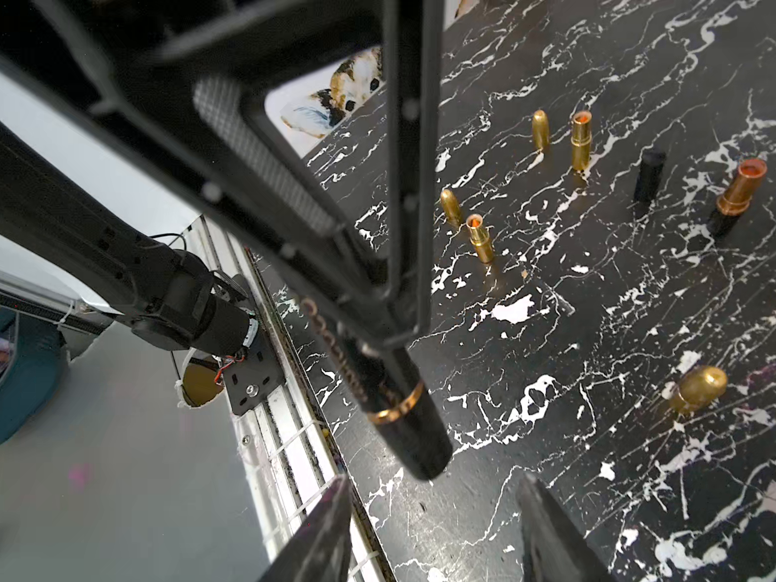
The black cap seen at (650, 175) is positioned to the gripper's right.
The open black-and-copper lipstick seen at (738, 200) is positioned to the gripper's right.
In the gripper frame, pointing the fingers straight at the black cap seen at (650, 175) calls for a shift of 19.5 centimetres to the right and 4.8 centimetres up.
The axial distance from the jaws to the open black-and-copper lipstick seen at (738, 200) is 20.7 centimetres.
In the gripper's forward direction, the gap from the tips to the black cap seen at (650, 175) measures 26.5 centimetres.
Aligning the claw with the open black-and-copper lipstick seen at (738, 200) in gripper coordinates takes 23.4 centimetres to the right and 3.8 centimetres up.
